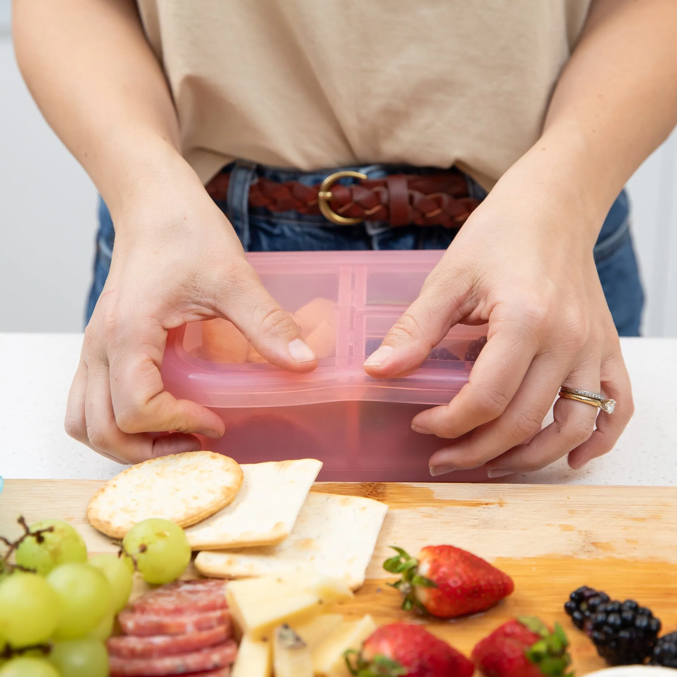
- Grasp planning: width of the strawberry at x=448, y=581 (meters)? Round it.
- about 0.03 m
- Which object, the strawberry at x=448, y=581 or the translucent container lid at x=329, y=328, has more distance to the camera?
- the translucent container lid
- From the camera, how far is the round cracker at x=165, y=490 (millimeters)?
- about 482 mm
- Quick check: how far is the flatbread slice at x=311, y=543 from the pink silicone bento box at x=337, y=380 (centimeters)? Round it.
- about 8 cm
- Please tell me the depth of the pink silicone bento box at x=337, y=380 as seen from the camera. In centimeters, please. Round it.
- about 50 cm
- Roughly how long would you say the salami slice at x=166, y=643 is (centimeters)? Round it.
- about 4 cm
